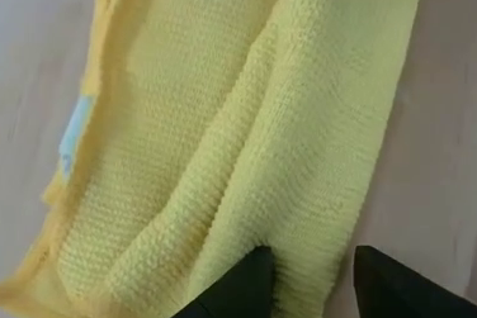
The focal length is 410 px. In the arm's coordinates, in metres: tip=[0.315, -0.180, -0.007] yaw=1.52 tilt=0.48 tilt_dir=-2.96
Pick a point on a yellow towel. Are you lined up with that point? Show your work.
Yellow towel: pixel (249, 50)
Where the gripper would land: (309, 265)
Gap right in the image ~ -0.016 m
Gap up in the image ~ 0.062 m
Image right, in the arm's axes = (cos(yaw), sin(yaw)) = (cos(1.52), sin(1.52)) = (0.051, 0.999)
Image up, in the arm's axes = (-sin(yaw), cos(yaw)) = (-0.999, 0.051)
Move = gap right * image right + gap up * image up = -0.016 * (0.051, 0.999) + 0.062 * (-0.999, 0.051) = (-0.063, -0.013) m
New position = tip + move = (0.315, -0.180) + (-0.063, -0.013) = (0.252, -0.193) m
Distance to move = sqrt((-0.063)**2 + (-0.013)**2) = 0.064 m
Lined up (within 0.02 m)? 0.064 >= 0.02, so no
